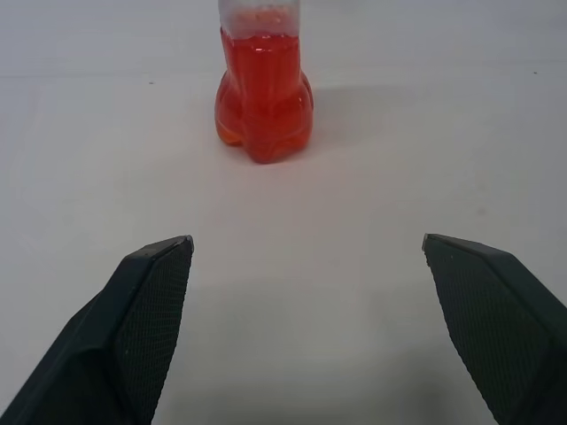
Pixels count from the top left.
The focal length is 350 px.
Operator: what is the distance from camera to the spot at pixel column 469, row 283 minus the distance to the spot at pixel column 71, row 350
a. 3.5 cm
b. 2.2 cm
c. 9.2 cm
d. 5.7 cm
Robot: b
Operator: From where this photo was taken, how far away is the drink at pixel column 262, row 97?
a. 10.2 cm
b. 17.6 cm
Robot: b
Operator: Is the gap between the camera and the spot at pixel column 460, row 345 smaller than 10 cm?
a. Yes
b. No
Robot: a
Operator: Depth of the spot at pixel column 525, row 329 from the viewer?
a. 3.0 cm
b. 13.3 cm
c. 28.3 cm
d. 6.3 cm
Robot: d
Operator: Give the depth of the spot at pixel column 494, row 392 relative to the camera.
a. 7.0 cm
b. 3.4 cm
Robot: a
